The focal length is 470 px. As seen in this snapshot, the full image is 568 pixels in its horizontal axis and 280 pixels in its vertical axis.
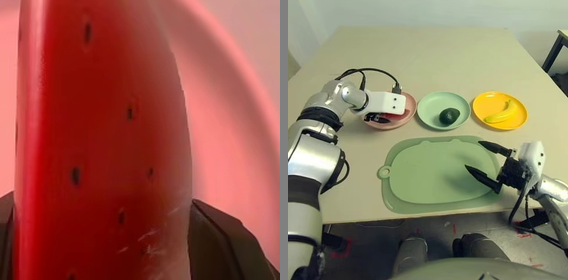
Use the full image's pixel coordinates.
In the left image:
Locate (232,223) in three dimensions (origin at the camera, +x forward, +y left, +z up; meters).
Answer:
(0.108, -0.020, -0.019)

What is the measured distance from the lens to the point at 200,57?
0.506 feet

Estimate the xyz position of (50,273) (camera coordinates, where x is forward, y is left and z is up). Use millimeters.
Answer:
(77, 15, -23)

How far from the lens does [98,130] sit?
3.36 inches

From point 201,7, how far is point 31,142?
0.09 meters

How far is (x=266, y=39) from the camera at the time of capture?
5.63 inches

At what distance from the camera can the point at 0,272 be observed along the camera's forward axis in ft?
0.27

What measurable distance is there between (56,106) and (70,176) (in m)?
0.01

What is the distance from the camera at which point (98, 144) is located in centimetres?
8.6

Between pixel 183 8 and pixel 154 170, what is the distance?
6.6 centimetres

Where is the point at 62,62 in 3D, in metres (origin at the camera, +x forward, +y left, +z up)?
(0.076, 0.013, 0.012)

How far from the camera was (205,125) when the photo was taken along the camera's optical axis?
0.524 ft

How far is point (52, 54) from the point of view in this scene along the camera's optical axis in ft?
0.24

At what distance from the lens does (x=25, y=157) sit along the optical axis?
0.243 ft

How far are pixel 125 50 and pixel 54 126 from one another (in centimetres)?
2.3

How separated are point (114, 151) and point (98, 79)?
0.046 ft

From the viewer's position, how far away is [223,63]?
0.490ft
